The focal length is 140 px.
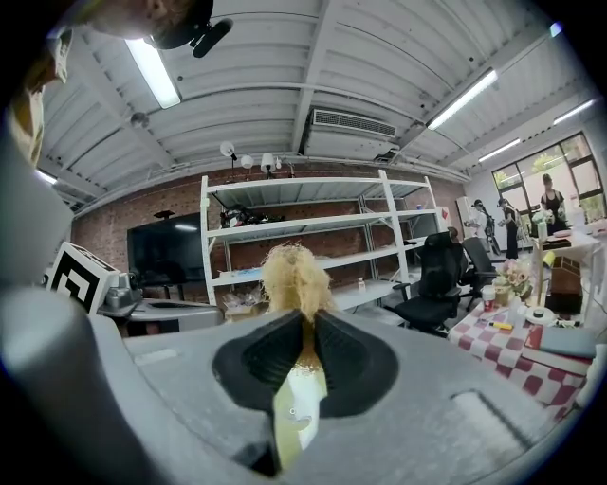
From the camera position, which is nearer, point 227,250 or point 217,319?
point 217,319

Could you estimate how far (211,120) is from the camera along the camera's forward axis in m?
1.338

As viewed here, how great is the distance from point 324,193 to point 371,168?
139.9cm

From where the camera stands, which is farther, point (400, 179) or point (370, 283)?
point (400, 179)

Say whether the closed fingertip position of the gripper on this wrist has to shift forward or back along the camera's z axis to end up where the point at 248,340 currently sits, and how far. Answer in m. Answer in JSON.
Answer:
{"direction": "back", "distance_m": 0.050}

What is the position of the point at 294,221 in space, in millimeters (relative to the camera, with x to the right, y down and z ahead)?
(-115, -143, 1314)

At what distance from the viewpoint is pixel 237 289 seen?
1.661 m

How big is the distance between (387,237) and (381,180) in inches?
42.63

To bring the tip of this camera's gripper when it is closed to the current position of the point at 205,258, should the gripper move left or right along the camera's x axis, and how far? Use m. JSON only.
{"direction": "left", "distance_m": 0.881}

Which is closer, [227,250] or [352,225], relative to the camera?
[227,250]

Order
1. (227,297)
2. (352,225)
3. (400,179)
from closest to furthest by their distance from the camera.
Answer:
(227,297) → (352,225) → (400,179)

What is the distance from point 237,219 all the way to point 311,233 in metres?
1.050

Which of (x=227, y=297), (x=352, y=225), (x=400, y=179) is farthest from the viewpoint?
(x=400, y=179)

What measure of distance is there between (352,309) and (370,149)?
2501 millimetres

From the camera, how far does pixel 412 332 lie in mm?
59

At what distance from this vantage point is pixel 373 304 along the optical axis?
1.958m

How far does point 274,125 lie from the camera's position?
1.706 meters

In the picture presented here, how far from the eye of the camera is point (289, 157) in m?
1.954

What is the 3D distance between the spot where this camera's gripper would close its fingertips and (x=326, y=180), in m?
1.514

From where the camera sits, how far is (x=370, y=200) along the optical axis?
2308 millimetres

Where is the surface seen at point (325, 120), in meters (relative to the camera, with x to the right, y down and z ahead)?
(0.231, -1.420, 1.463)

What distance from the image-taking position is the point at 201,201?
45.13 inches

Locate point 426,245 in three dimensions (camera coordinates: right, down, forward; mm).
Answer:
(1418, 111, 1409)

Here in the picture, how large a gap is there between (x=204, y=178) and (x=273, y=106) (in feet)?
4.086

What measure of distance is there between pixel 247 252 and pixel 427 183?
2.934 metres

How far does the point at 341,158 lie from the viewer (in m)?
2.181

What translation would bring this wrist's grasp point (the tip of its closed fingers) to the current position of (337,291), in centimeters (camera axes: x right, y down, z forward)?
(40.4, 66.7, 167.8)
